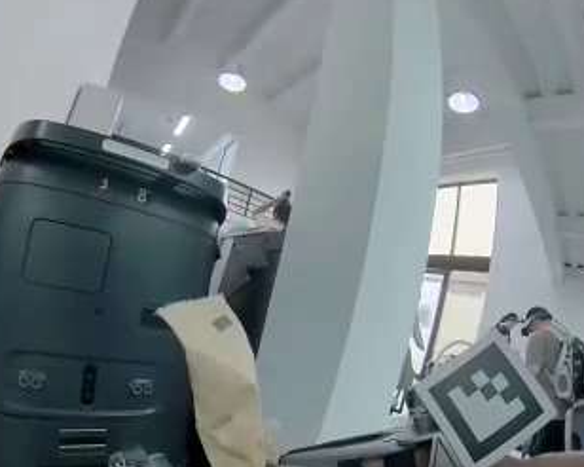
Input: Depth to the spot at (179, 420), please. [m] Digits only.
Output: 0.557
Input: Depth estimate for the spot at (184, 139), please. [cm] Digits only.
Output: 560.2
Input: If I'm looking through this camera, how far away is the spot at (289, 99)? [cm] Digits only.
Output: 568.5
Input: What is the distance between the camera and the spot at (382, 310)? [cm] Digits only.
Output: 48.4
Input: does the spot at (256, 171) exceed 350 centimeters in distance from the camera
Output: yes
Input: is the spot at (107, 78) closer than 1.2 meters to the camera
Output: no
